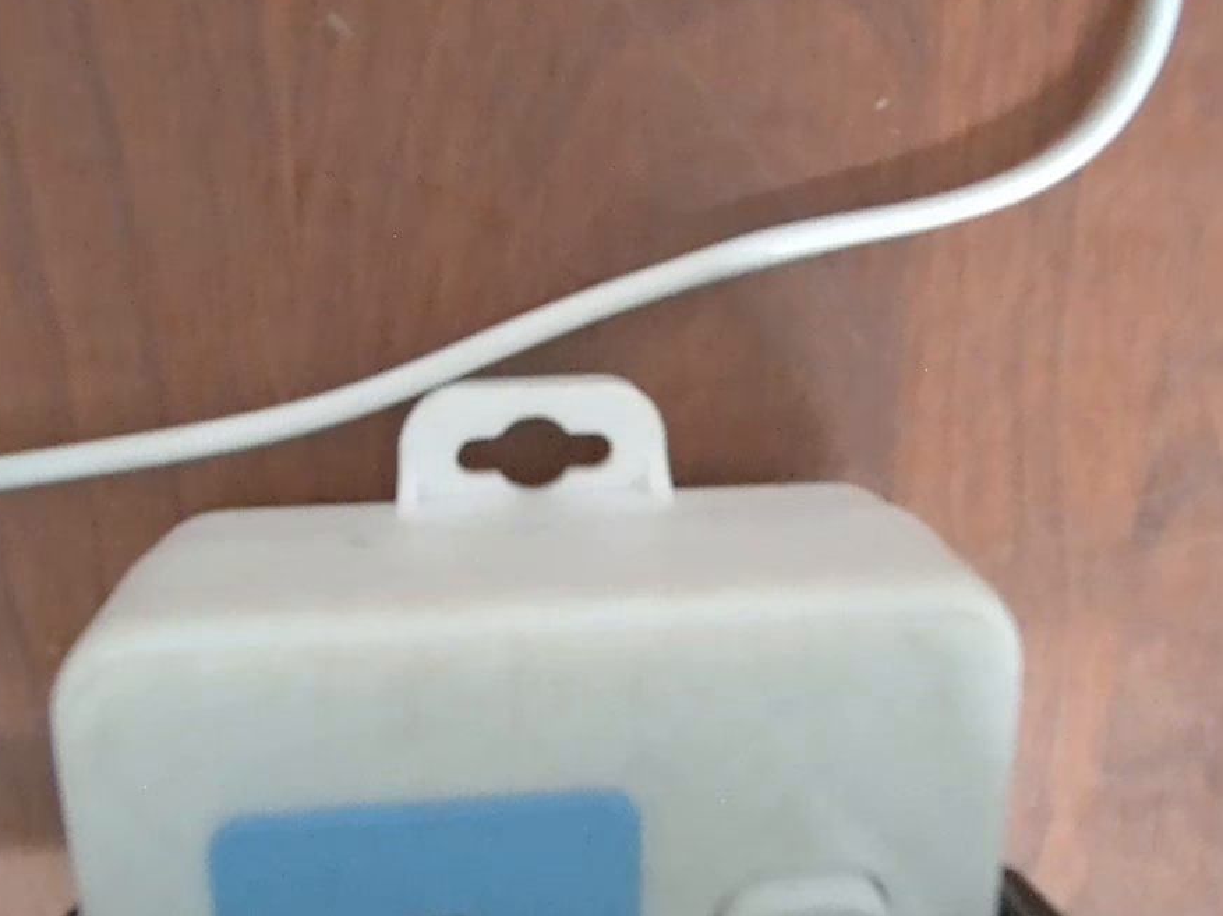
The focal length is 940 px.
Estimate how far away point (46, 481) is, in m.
0.093
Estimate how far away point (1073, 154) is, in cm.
10.1
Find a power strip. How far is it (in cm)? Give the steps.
Pixel: (540, 782)
Edge pixels: (62, 786), (1009, 777)
Size in the image = √((1009 − 62)² + (786 − 777)²) = 947 px
Physical size ≈ 7.1 cm
Distance = focal length × physical size / size in the image = 940 × 7.1 / 947 = 7.0 cm
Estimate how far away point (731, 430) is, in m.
0.104
